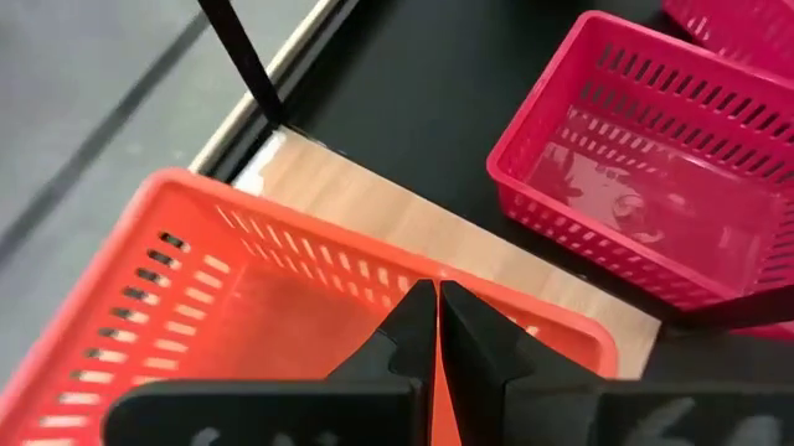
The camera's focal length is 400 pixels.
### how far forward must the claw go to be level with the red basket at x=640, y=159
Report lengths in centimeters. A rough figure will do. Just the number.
14

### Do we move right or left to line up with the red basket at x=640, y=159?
right

